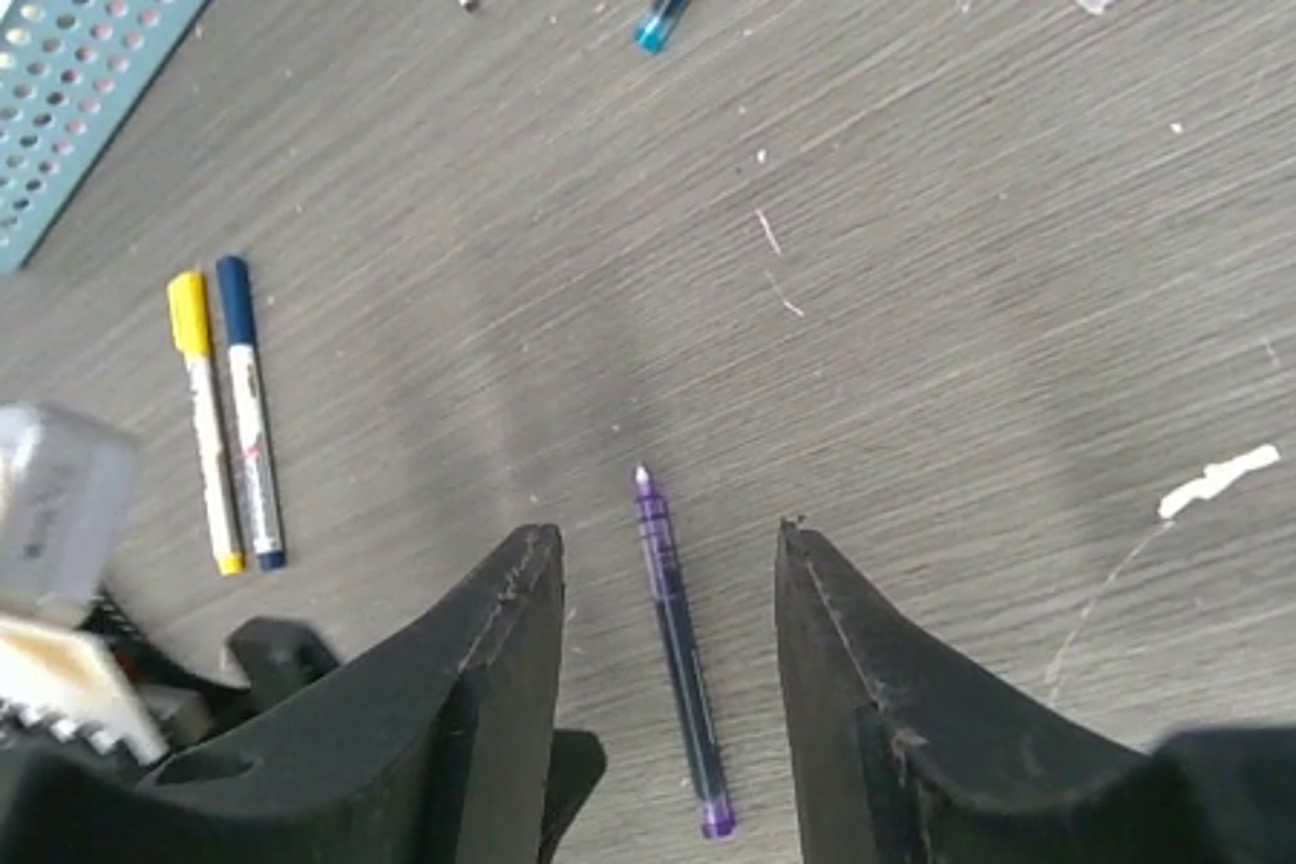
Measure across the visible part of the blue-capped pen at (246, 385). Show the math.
Physical size ≈ 14.0 cm
Opposite edges: (230, 256), (269, 568)
Size in pixels = sqrt((269 - 230)^2 + (568 - 256)^2) = 314 px
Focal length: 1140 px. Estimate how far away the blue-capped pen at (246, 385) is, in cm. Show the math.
Depth = focal length * physical size / size in pixels = 1140 * 14.0 / 314 = 50.8 cm
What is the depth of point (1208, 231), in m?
0.288
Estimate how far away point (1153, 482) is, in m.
0.293
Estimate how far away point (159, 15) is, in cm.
52.4
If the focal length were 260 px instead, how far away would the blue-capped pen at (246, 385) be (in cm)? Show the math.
Depth = focal length * physical size / size in pixels = 260 * 14.0 / 314 = 11.6 cm
